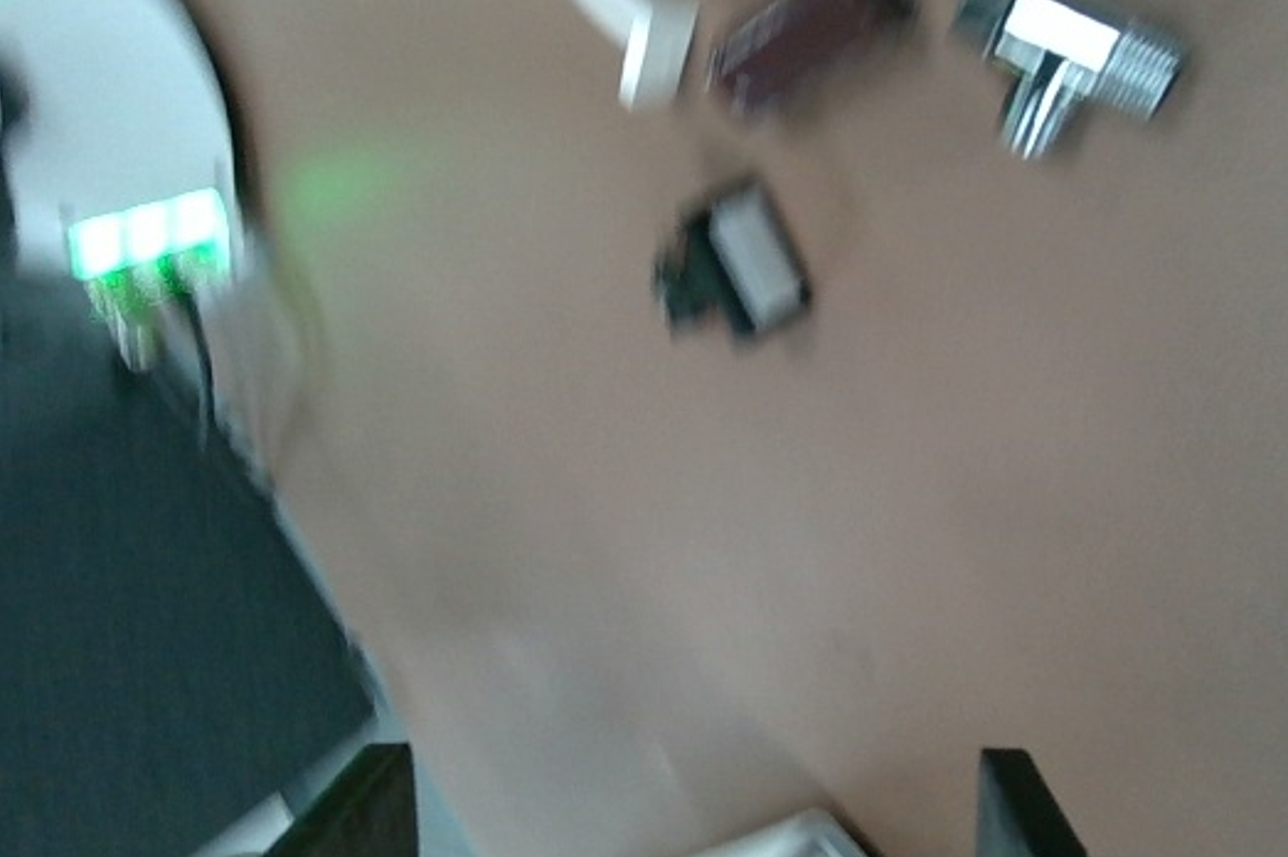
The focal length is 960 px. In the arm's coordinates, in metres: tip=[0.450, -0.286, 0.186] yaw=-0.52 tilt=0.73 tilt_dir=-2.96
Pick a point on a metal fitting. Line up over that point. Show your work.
Metal fitting: pixel (1070, 48)
Where the gripper would land: (1064, 373)
Error right in the picture ~ -0.005 m
Error up in the picture ~ 0.099 m
Picture right, in the arm's axes = (cos(yaw), sin(yaw)) = (cos(-0.52), sin(-0.52)) = (0.868, -0.497)
Picture up, in the arm's axes = (-sin(yaw), cos(yaw)) = (0.497, 0.868)
Move = error right * picture right + error up * picture up = -0.005 * (0.868, -0.497) + 0.099 * (0.497, 0.868) = (0.045, 0.088) m
Target = tip + move = (0.450, -0.286) + (0.045, 0.088) = (0.495, -0.198) m
Length of the move = sqrt(0.045**2 + 0.088**2) = 0.099 m
Lined up before the move (within 0.02 m)? 0.099 >= 0.02, so no
